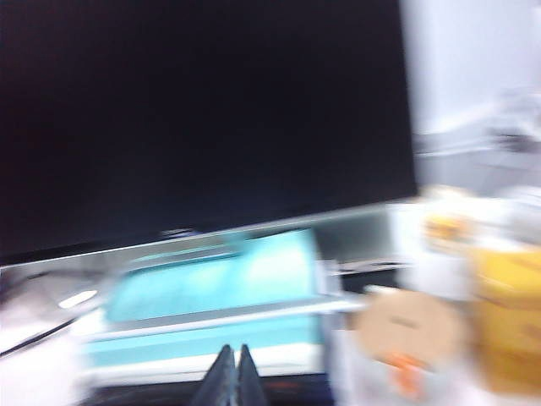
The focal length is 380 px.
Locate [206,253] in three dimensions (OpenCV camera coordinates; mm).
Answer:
(-95, 72, 533)

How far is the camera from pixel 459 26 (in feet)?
1.964

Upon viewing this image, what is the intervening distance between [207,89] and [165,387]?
1.013 feet

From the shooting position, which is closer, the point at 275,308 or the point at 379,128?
the point at 379,128

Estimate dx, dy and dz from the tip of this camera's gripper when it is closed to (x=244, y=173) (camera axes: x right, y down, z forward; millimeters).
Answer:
(-22, -65, 287)

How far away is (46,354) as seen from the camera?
0.556 m

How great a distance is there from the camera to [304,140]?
1.205 feet

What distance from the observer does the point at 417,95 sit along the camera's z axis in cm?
34.8

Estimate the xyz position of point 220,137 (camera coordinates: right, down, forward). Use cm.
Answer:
(-5.3, -6.1, 36.7)

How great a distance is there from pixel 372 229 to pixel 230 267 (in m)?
0.235

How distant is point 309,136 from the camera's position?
366 mm

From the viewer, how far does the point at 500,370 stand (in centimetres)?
37.4

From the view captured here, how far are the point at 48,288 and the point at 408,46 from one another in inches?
27.18

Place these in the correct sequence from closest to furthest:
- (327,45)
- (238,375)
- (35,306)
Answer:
(238,375), (327,45), (35,306)

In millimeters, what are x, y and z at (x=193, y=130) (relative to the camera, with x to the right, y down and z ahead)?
(-78, -67, 365)

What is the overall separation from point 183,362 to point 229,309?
72 mm

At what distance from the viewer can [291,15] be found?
323 mm

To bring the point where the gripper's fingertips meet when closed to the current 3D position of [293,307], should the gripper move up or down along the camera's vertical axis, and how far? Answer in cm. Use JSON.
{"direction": "down", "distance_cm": 7.3}

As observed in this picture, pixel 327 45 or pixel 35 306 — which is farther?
pixel 35 306

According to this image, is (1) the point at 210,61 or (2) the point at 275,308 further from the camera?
(2) the point at 275,308

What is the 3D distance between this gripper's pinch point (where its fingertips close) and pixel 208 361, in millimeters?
340

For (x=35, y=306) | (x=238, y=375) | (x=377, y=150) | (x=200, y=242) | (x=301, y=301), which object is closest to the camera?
(x=238, y=375)

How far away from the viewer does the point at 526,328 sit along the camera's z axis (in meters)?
0.344

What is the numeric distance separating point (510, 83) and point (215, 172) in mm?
536

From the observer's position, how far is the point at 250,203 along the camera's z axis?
397 millimetres

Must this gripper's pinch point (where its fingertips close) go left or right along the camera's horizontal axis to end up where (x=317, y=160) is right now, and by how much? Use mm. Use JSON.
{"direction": "right", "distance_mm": 50}

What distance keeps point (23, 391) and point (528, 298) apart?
59.3 centimetres
